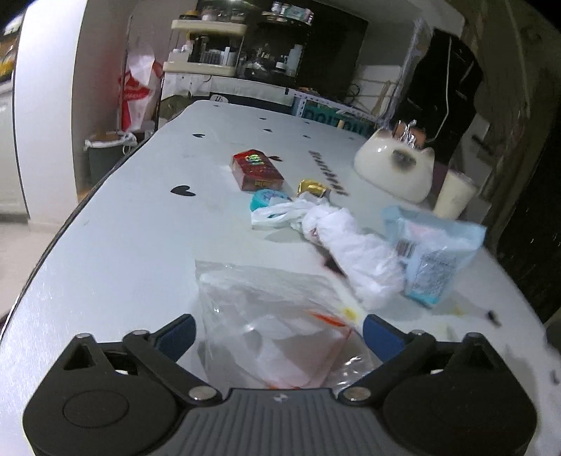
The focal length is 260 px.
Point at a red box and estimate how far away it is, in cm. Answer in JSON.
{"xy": [255, 170], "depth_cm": 32.7}
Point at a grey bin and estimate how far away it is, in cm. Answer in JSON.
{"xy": [105, 154], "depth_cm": 93.3}
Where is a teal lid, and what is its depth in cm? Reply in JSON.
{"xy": [266, 198], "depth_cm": 28.6}
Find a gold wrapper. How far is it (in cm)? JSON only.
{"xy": [311, 187], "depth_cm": 32.4}
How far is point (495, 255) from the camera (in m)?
1.897
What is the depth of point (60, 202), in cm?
97.8
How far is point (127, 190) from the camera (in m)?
0.262
